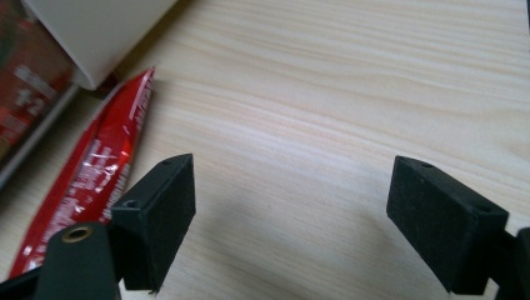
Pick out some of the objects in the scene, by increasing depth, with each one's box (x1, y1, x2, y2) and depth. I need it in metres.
red package: [0, 0, 74, 169], 0.101 m
red snack packet: [10, 68, 154, 278], 0.108 m
white box: [24, 0, 176, 90], 0.115 m

